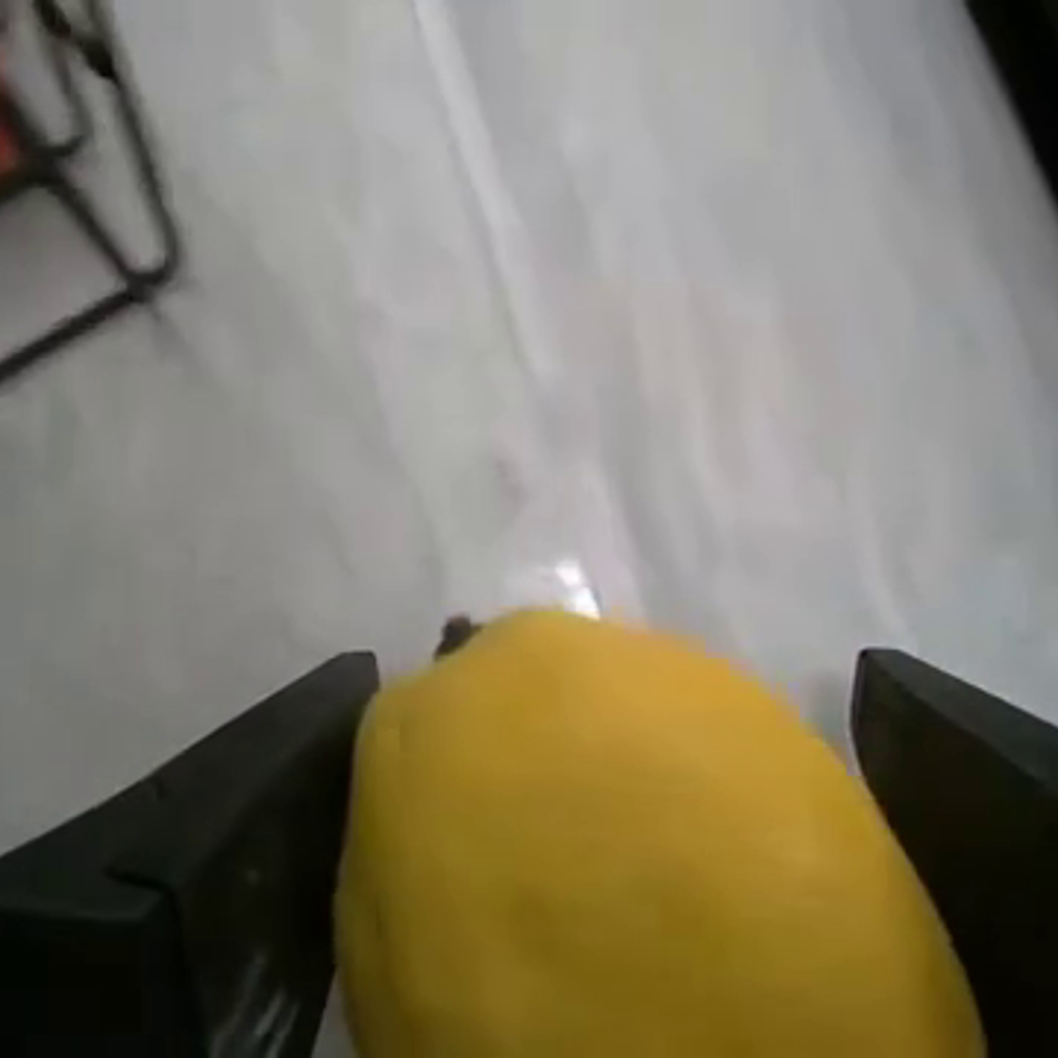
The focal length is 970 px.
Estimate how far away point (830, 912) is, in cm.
7.7
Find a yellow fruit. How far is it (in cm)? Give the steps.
Position in the image: (630, 891)
Edge pixels: (348, 834), (889, 834)
Size in pixels = 889 - 348 = 541 px
Real size ≈ 4.7 cm
Depth = focal length * real size / size in pixels = 970 * 4.7 / 541 = 8.4 cm
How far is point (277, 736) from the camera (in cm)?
8.2
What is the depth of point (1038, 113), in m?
0.155
